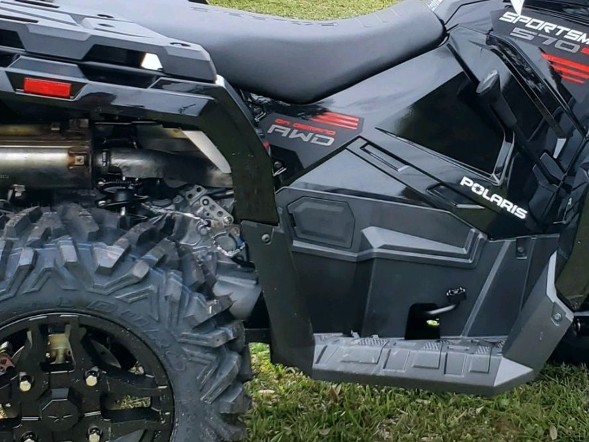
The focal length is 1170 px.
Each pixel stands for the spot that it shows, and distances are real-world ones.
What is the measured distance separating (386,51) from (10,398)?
1.37 m

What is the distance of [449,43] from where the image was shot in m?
3.38

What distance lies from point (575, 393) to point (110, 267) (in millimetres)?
2009

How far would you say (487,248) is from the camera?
3.36 meters

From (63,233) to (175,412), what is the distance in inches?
21.6

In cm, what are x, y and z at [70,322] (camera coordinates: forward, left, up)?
(300, 57, -26)

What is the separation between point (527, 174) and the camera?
3381mm

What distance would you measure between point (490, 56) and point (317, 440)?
1404mm

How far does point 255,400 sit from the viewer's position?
4139mm

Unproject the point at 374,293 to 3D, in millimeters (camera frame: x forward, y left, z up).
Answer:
(3343, -228, -206)

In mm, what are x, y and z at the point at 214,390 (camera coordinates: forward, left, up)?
(3056, 207, -438)

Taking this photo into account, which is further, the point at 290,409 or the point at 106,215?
the point at 290,409

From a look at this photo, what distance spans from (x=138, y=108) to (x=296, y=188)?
1.80 feet

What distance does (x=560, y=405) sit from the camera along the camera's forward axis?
415 centimetres

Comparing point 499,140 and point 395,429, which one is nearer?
point 499,140

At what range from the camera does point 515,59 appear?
10.9ft

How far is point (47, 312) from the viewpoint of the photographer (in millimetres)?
2991

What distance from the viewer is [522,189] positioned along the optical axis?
11.1 ft

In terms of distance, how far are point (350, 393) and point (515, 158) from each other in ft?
4.07

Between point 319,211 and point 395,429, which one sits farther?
point 395,429

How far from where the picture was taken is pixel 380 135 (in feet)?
10.8
